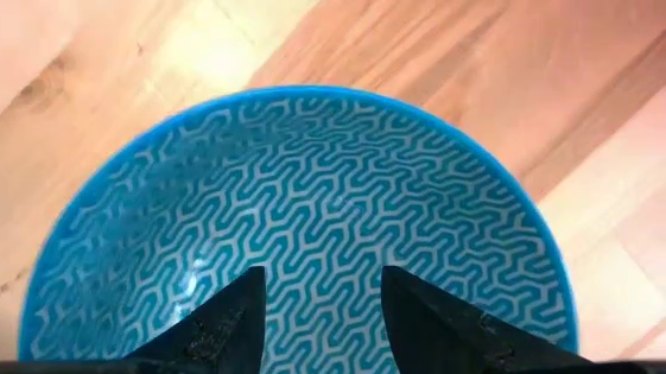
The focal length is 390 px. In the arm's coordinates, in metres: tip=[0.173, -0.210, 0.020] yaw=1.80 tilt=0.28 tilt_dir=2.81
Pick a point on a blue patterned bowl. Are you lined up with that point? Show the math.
Blue patterned bowl: pixel (298, 226)
Going straight down, the gripper lands at: (302, 258)
Offset right in the picture ≈ -0.001 m
Offset up in the picture ≈ 0.013 m
Picture right, in the arm's axes = (cos(yaw), sin(yaw)) = (cos(1.80), sin(1.80)) = (-0.227, 0.974)
Picture up, in the arm's axes = (-sin(yaw), cos(yaw)) = (-0.974, -0.227)
Move = offset right * picture right + offset up * picture up = -0.001 * (-0.227, 0.974) + 0.013 * (-0.974, -0.227) = (-0.012, -0.004) m
Goal = tip + move = (0.173, -0.210) + (-0.012, -0.004) = (0.161, -0.214) m
Distance to move = sqrt((-0.012)^2 + (-0.004)^2) = 0.013 m
Lined up (within 0.02 m)? 0.013 < 0.02, so yes
